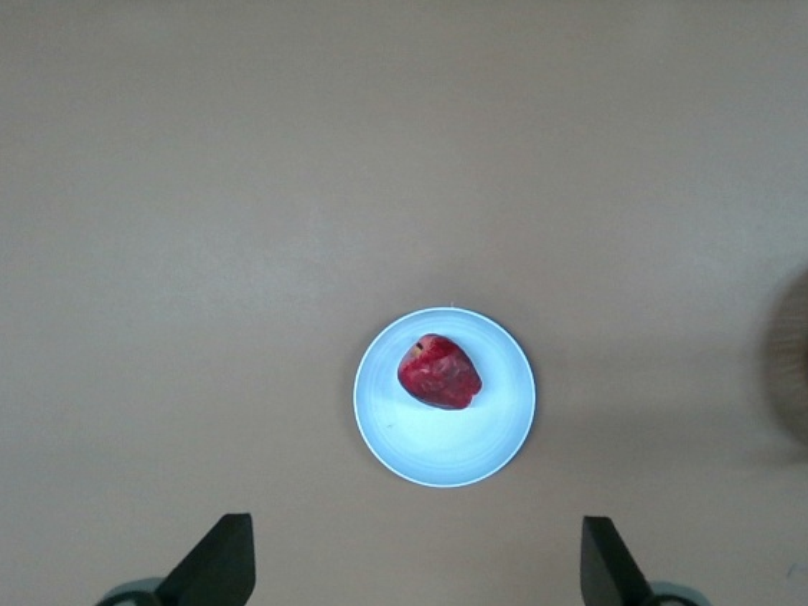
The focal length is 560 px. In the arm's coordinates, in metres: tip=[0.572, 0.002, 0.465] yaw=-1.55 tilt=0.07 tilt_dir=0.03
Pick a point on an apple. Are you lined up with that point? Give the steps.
Apple: at (437, 372)
Going straight down, the gripper lands at: (443, 391)
Error right in the picture ~ -0.007 m
Error up in the picture ~ 0.021 m
Picture right, in the arm's axes = (cos(yaw), sin(yaw)) = (cos(-1.55), sin(-1.55)) = (0.021, -1.000)
Picture up, in the arm's axes = (-sin(yaw), cos(yaw)) = (1.000, 0.021)
Move = error right * picture right + error up * picture up = -0.007 * (0.021, -1.000) + 0.021 * (1.000, 0.021) = (0.021, 0.007) m
Goal = tip + move = (0.572, 0.002) + (0.021, 0.007) = (0.593, 0.009) m
Distance to move = sqrt(0.021**2 + 0.007**2) = 0.022 m
Lined up (within 0.02 m)? 0.022 >= 0.02, so no
